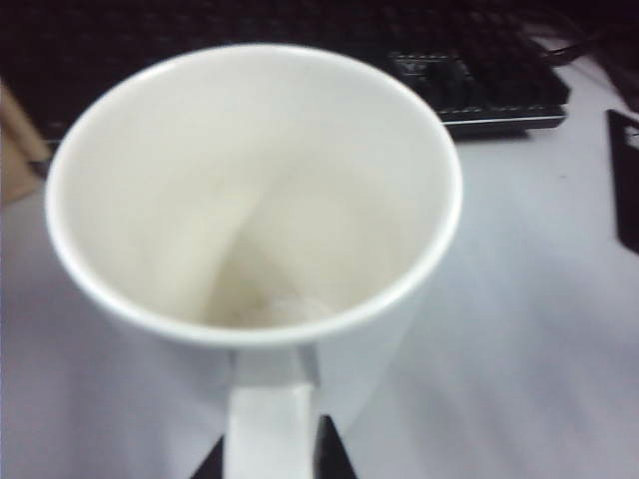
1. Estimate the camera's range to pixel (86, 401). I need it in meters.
0.169 meters, roughly.
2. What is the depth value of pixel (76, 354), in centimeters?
It's roughly 17.9 centimeters from the lens.
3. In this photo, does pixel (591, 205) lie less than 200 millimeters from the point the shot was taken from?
No.
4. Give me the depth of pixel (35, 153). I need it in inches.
About 8.3 inches from the camera.
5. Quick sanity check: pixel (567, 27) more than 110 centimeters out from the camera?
No.
